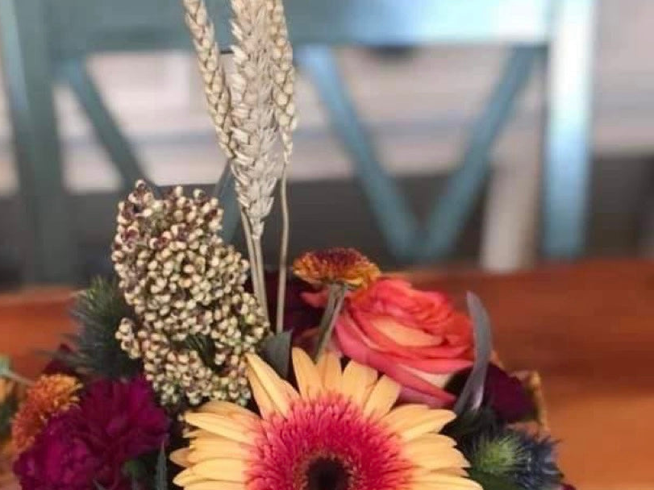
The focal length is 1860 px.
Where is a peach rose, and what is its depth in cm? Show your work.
Position in the image: (405, 337)
Opposite edges: (308, 295), (463, 369)
Size in pixels = sqrt((463 - 308)**2 + (369 - 295)**2) = 172 px
True size ~ 6.2 cm
Distance = focal length * true size / size in pixels = 1860 * 6.2 / 172 = 67.0 cm
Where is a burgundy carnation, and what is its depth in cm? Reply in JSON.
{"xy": [85, 463], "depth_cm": 62.3}
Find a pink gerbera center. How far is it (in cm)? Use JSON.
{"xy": [326, 477], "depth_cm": 63.0}
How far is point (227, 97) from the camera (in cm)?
61.6
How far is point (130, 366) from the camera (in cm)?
67.6
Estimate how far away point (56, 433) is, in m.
0.63
